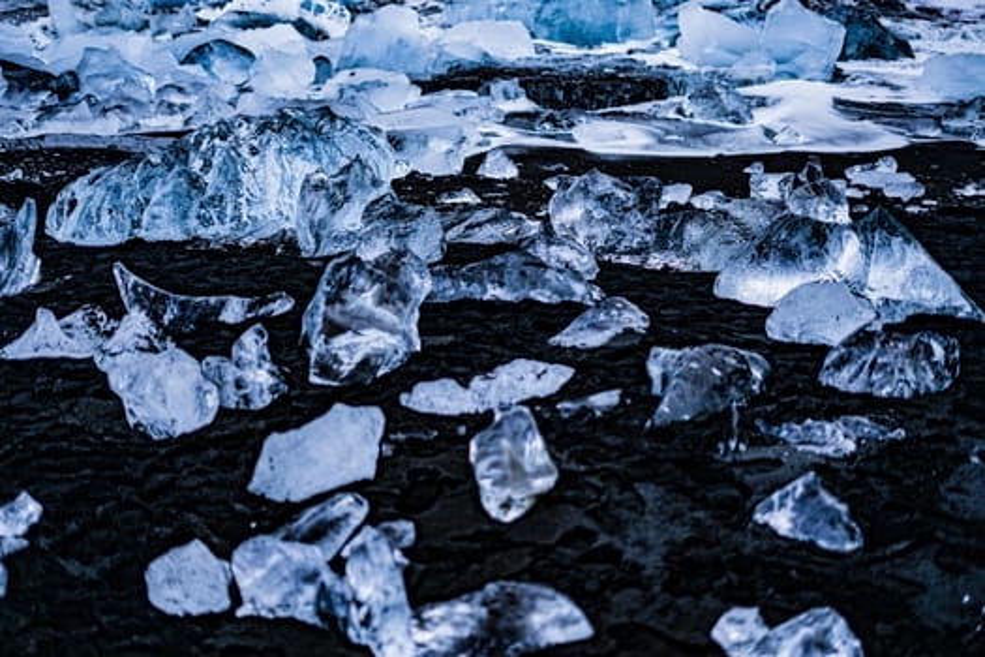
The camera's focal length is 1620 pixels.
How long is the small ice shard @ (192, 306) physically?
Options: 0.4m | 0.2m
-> 0.4m
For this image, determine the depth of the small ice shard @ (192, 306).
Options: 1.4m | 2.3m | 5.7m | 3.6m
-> 3.6m
